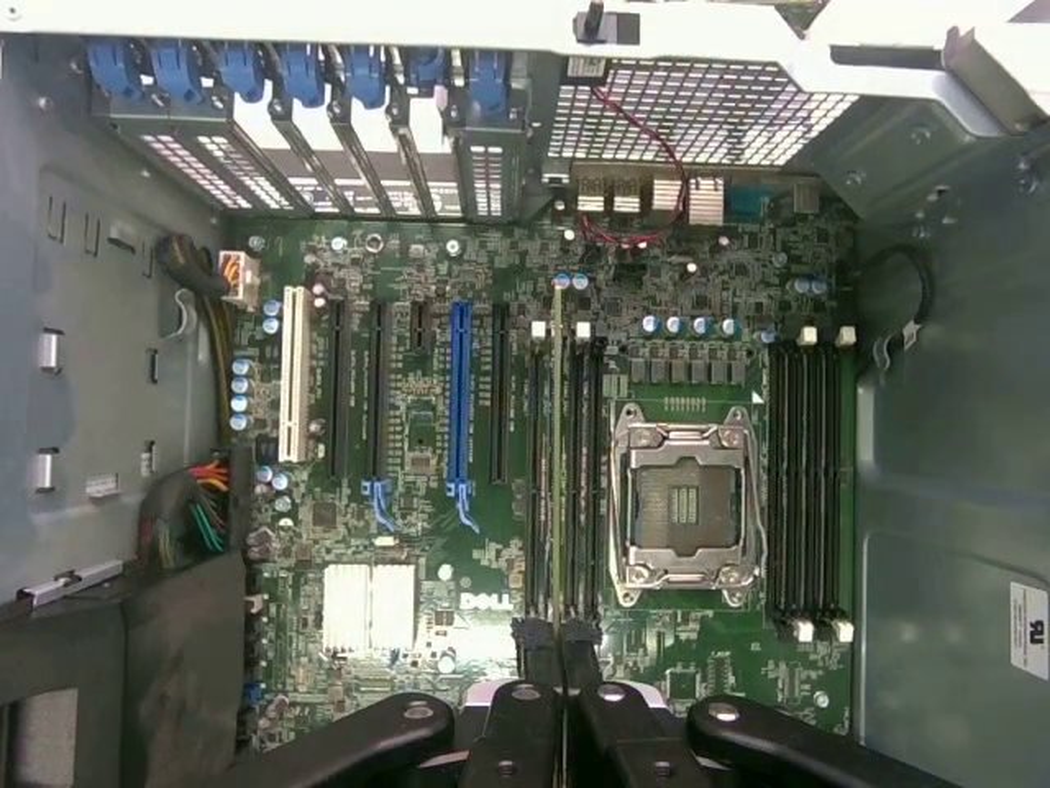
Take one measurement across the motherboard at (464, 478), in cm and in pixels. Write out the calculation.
Real size ≈ 30.4 cm
Opposite edges: (256, 484), (851, 469)
Size in the image = √((851 - 256)² + (484 - 469)²) = 595 px
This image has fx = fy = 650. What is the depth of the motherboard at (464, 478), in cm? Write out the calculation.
Depth = focal length · real size / size in the image = 650 · 30.4 / 595 = 33.2 cm
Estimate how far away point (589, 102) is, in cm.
24.3
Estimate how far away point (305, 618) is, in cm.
32.3
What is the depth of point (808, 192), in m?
0.316
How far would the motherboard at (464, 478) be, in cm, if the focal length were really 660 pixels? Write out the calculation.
Depth = focal length · real size / size in the image = 660 · 30.4 / 595 = 33.7 cm
